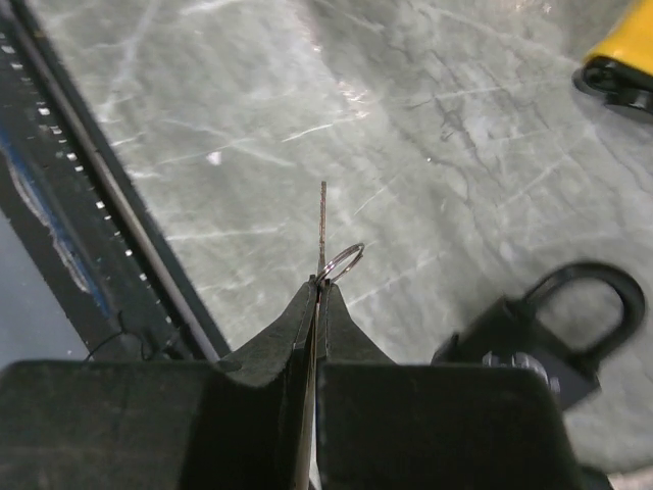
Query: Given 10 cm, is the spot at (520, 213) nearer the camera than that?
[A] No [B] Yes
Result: [A]
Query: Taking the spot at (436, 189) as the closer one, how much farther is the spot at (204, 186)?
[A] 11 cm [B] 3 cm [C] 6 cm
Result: [C]
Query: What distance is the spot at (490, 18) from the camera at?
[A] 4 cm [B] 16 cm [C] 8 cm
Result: [B]
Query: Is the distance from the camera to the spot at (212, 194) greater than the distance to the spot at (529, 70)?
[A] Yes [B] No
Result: [A]
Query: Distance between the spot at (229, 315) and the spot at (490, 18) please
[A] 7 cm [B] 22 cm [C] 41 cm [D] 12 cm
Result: [B]
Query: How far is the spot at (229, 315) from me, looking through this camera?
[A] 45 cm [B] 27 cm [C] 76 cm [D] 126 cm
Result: [B]
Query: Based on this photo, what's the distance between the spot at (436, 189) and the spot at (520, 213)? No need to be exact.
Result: 4 cm.
